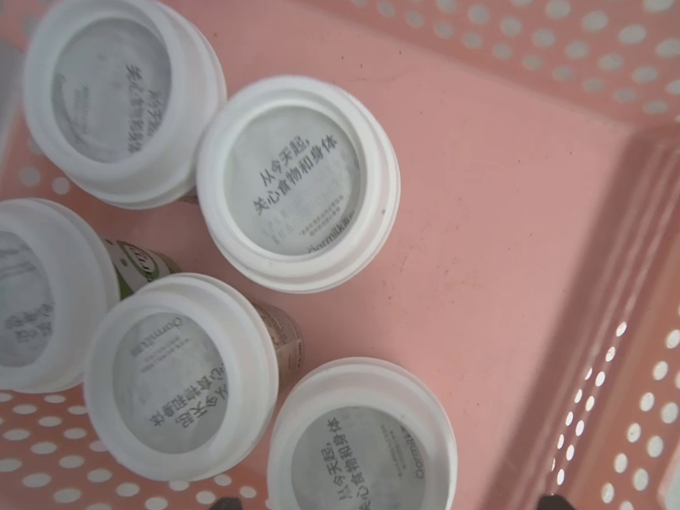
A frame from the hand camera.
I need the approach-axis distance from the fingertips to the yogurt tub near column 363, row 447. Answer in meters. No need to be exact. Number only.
0.04
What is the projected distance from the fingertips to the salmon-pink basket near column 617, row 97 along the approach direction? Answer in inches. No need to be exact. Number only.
5
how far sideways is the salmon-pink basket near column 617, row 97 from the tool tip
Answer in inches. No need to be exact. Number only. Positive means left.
-5
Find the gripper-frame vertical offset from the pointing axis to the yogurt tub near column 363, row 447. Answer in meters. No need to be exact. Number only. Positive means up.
-0.02
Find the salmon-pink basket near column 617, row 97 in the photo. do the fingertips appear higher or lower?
lower
